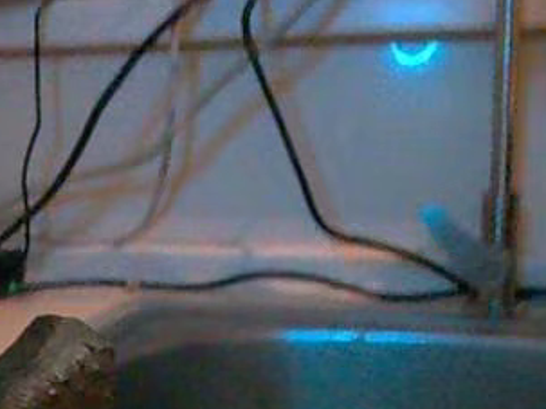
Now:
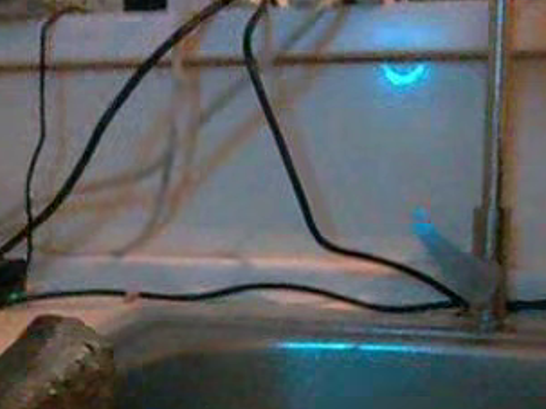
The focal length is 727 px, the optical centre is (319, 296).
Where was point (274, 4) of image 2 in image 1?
out of view
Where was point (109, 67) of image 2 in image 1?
[105, 51]
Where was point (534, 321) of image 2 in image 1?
[545, 309]
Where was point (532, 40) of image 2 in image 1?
[543, 16]
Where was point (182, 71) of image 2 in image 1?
[180, 53]
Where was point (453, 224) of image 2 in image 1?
[461, 209]
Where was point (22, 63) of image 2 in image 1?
[17, 48]
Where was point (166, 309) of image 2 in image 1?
[167, 299]
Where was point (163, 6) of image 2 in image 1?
out of view
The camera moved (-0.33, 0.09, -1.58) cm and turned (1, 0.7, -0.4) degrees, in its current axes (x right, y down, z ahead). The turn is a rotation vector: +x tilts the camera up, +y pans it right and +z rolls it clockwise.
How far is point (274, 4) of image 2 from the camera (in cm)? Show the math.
In image 1: out of view, so can't triangulate
Depth by eye ≈ 54.1 cm
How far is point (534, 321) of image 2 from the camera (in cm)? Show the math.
In image 1: (545, 309)
Lens distortion: small
With the camera's turn undone = (545, 309) rotated by (-1, -0.7, 0.4) degrees = (535, 323)
Parallax in y = 323 - 321 = 2 px, too small to triangulate
Depth by eye ≈ 53.6 cm
